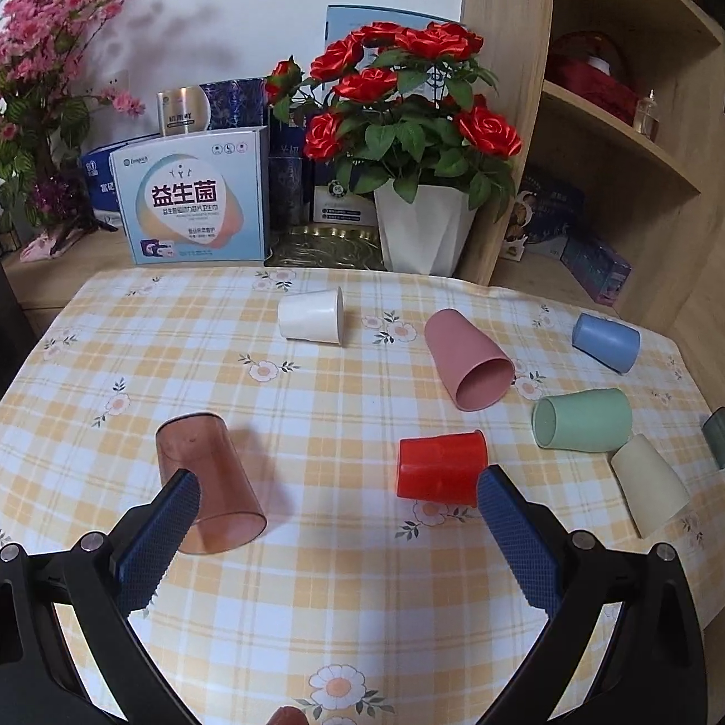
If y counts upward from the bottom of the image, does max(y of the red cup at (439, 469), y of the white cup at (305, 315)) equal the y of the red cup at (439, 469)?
no

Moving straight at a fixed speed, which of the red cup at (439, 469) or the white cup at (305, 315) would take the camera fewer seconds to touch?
the red cup

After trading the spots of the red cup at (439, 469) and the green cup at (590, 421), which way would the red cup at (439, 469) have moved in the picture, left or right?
right

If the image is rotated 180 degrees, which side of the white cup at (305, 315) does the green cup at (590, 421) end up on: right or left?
left

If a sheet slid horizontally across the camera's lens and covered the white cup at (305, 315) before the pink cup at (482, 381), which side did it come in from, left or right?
left

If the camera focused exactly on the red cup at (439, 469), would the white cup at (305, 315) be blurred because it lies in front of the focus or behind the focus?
behind the focus

